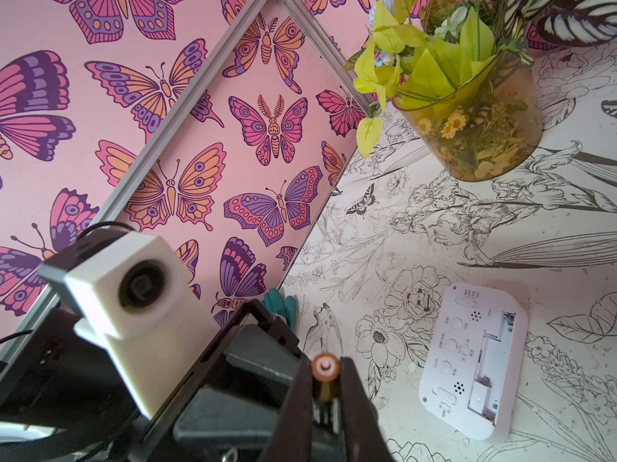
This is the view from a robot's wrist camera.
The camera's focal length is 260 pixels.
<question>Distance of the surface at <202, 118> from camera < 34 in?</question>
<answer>yep</answer>
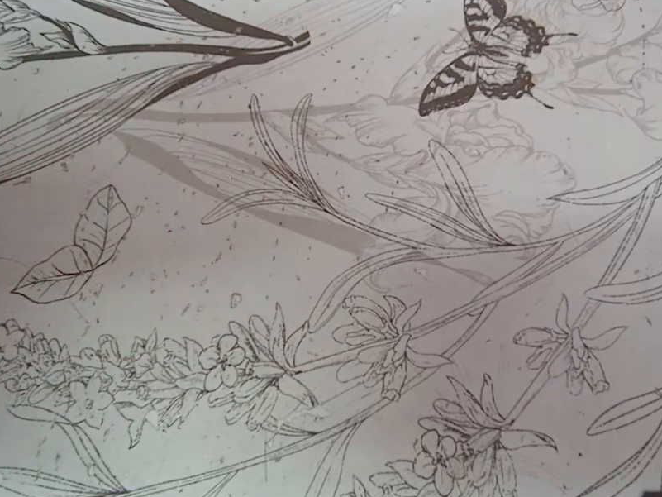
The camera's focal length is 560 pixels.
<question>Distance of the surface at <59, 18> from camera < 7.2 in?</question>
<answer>nope</answer>
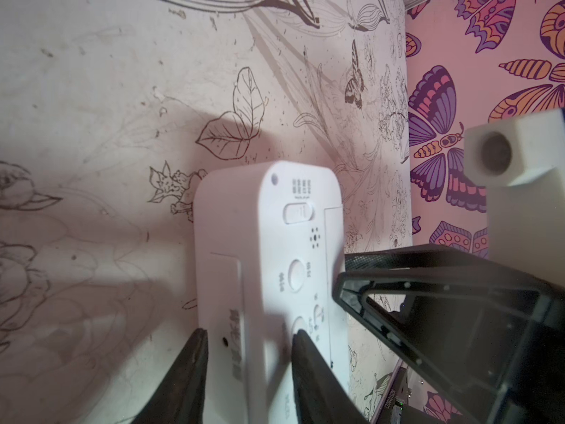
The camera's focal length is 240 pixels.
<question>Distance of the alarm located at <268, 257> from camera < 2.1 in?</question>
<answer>nope</answer>
